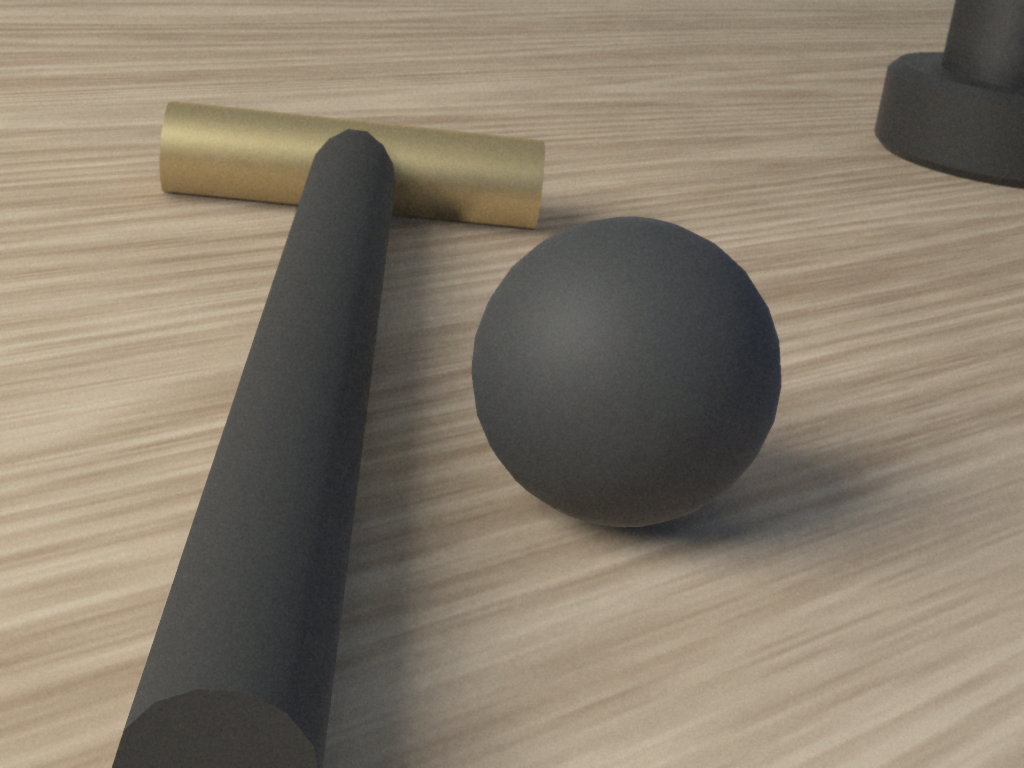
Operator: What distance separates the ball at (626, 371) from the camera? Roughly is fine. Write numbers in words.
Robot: twenty-five centimetres
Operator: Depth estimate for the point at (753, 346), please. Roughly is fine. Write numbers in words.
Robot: twenty-six centimetres
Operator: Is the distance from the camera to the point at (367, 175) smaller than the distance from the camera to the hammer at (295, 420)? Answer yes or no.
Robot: no
